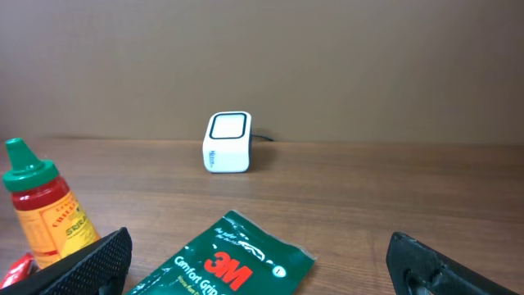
Tell me the gap between the fingertips and the bottle at (57, 225).
Answer:
25.7 cm.
What's the distance between the gripper's fingertips and the white barcode scanner at (226, 147)?
Answer:
41.5 cm.
